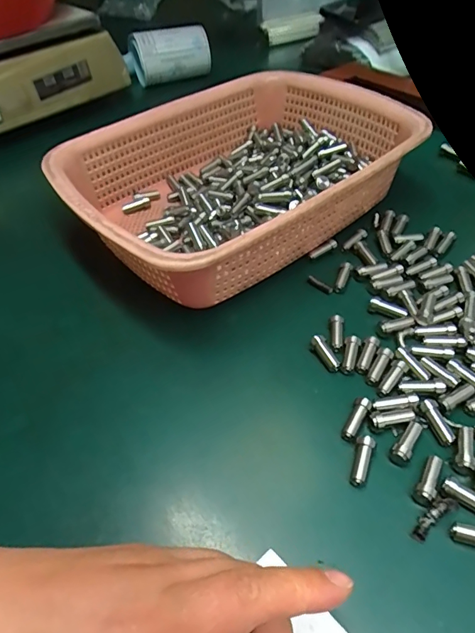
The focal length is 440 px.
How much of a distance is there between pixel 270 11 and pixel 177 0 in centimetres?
39.5

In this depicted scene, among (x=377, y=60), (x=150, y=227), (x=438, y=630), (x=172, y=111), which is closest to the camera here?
(x=438, y=630)

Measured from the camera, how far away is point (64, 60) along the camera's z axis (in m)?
0.568

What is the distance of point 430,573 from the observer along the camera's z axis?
0.704 ft

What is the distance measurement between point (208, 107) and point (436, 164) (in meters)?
0.251

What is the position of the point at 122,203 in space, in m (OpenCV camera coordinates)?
(-0.112, -0.111, 0.432)

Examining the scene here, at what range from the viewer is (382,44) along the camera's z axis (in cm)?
64.2

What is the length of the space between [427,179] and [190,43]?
40.5 cm

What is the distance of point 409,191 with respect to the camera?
0.462m

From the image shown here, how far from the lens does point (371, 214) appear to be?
0.408 m

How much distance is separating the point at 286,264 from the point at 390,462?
170 millimetres

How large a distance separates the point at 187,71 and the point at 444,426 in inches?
23.80

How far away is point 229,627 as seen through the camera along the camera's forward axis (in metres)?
0.148

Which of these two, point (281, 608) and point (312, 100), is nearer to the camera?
point (281, 608)

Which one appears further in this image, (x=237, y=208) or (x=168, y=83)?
(x=168, y=83)

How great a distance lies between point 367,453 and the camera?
24.7 cm

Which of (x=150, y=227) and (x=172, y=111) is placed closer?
(x=150, y=227)

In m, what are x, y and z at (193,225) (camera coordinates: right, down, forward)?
(-0.037, -0.078, 0.377)

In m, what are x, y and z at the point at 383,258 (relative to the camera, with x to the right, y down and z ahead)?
(0.121, -0.048, 0.367)

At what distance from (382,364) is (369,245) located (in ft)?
0.424

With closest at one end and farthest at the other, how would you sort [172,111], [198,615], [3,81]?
[198,615] < [172,111] < [3,81]

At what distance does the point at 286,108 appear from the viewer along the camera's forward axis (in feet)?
1.595

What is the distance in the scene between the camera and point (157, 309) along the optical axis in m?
0.342
